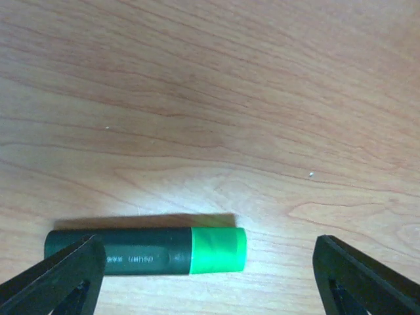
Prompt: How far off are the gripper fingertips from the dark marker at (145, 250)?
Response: 0.054 meters

